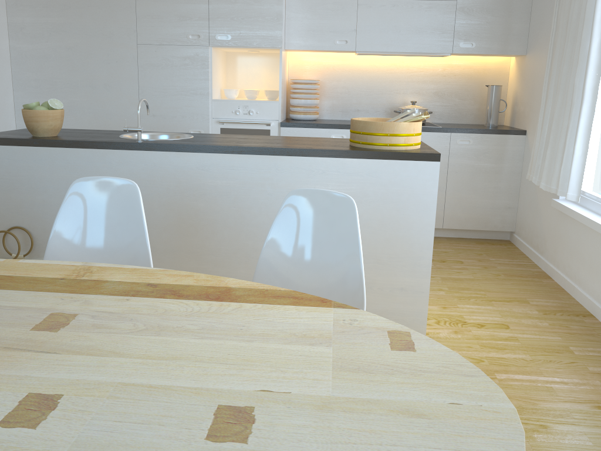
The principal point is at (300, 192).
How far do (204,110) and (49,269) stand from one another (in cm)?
304

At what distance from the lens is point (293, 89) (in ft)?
15.1

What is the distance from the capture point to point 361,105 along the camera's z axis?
4.83m

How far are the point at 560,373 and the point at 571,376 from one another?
0.04 m

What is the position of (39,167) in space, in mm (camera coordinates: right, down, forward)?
(-1341, -128, 2665)

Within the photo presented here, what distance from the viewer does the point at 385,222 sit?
8.51ft

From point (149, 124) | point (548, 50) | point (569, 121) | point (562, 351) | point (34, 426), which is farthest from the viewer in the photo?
point (149, 124)

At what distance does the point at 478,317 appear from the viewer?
2925 millimetres

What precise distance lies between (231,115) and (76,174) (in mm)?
1884

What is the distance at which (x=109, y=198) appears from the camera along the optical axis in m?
1.93

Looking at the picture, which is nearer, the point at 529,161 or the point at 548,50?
the point at 548,50

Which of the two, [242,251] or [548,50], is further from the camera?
[548,50]

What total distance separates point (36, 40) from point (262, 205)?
9.73ft

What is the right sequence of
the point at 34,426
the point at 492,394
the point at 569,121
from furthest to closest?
the point at 569,121, the point at 492,394, the point at 34,426

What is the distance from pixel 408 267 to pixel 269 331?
163 centimetres

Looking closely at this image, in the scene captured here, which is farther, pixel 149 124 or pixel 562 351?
pixel 149 124

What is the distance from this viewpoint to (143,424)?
0.81 m

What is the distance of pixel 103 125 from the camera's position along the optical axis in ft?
14.6

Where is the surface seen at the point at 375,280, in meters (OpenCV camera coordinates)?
(0.39, 0.45, 2.66)

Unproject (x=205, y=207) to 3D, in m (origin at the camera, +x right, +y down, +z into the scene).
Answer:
(-0.48, 0.07, 2.64)

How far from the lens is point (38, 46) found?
4.35 meters

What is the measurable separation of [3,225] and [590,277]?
3314 millimetres

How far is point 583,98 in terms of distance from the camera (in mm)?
3084
